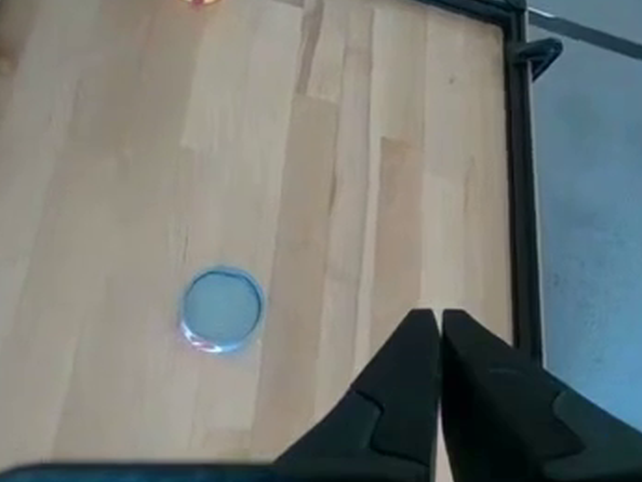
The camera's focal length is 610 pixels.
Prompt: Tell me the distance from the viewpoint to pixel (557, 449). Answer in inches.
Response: Measured from the camera, pixel (557, 449) is 2.4 inches away.

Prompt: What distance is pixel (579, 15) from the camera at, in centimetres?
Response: The distance from the camera to pixel (579, 15) is 205.4 centimetres.

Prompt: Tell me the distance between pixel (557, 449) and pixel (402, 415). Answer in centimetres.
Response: Pixel (557, 449) and pixel (402, 415) sit about 1.7 centimetres from each other.

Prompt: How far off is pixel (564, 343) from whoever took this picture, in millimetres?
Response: The camera sees pixel (564, 343) at a depth of 1584 millimetres.

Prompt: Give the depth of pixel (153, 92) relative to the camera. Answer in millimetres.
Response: From where the picture was taken, pixel (153, 92) is about 562 millimetres away.

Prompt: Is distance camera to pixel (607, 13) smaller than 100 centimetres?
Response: No

